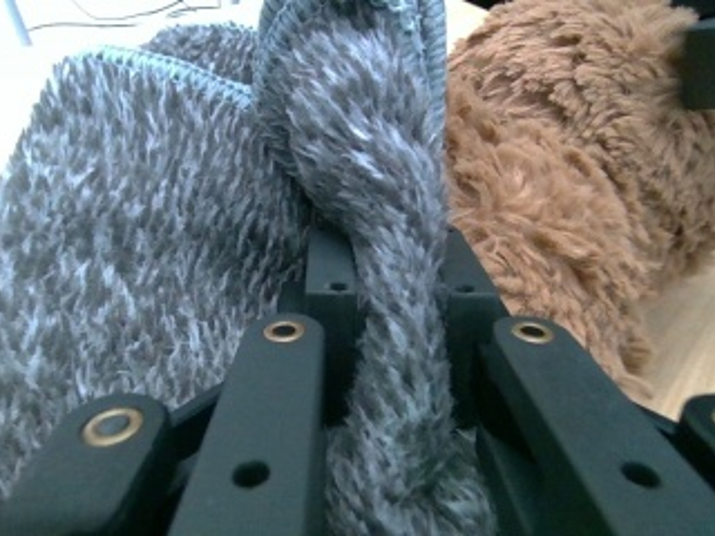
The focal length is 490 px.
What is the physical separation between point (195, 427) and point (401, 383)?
0.033 metres

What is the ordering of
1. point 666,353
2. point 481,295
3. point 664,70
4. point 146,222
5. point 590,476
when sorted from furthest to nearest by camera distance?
point 666,353 → point 664,70 → point 146,222 → point 481,295 → point 590,476

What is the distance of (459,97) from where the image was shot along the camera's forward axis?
161 millimetres

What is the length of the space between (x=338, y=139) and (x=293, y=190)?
3.1 centimetres

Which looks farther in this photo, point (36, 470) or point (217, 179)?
point (217, 179)

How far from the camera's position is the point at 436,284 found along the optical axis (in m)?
0.090

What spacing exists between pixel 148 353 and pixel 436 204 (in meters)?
0.070

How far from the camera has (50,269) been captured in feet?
0.365

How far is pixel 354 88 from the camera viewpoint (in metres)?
0.093

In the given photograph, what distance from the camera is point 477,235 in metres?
0.136

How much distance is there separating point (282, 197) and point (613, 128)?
11.2 centimetres

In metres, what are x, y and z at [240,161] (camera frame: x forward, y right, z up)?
(0.122, -0.030, 0.027)

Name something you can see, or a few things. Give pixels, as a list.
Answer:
- shaggy brown plush toy (590, 168)

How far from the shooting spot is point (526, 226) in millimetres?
136

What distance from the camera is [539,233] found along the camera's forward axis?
136mm

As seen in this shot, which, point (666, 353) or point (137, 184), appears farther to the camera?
point (666, 353)

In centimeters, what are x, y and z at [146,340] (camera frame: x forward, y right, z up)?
(10.8, -4.8, -1.6)

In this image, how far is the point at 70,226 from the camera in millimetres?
116
